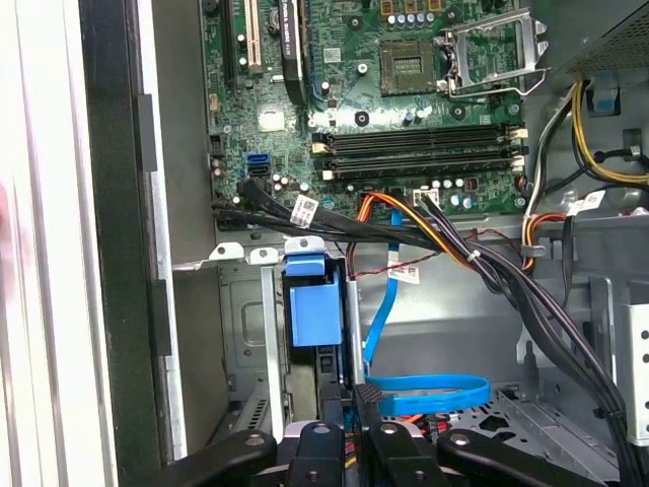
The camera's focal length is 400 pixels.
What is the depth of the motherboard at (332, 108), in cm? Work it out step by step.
Physical size ≈ 24.4 cm
Edge pixels: (208, 108), (521, 108)
Size in pixels = 521 - 208 = 313 px
Distance from the camera = focal length · physical size / size in pixels = 400 · 24.4 / 313 = 31.2 cm
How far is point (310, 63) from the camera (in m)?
0.295
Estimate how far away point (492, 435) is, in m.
0.269
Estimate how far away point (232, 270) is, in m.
0.330
